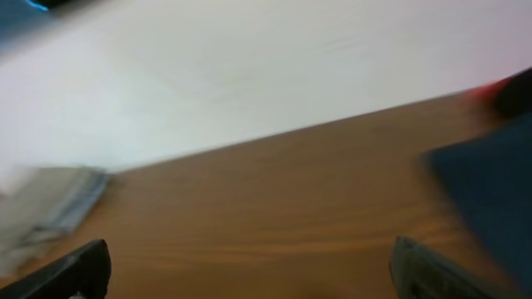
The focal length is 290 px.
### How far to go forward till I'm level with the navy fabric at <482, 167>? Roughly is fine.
About 23 cm

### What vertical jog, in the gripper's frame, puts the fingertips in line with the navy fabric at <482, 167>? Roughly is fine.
8 cm down

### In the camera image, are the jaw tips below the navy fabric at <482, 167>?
Yes

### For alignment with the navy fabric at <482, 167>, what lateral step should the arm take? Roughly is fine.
28 cm to the right

